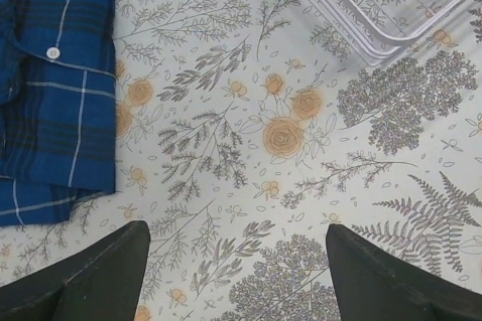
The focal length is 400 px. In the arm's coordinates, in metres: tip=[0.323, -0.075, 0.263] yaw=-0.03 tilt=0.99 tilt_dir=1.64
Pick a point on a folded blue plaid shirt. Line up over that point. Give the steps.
Folded blue plaid shirt: at (16, 79)
Where the gripper would land: (276, 227)
Error right in the picture ≈ -0.255 m
Error up in the picture ≈ 0.144 m
Picture right, in the arm's axes = (cos(yaw), sin(yaw)) = (cos(-0.03), sin(-0.03)) = (1.000, -0.030)
Picture up, in the arm's axes = (-sin(yaw), cos(yaw)) = (0.030, 1.000)
Move = error right × picture right + error up × picture up = -0.255 × (1.000, -0.030) + 0.144 × (0.030, 1.000) = (-0.251, 0.152) m
Goal = tip + move = (0.323, -0.075) + (-0.251, 0.152) = (0.072, 0.077) m
Distance to move = √((-0.251)² + 0.152²) = 0.293 m
Lined up to begin with (within 0.02 m)? 0.293 ≥ 0.02, so no
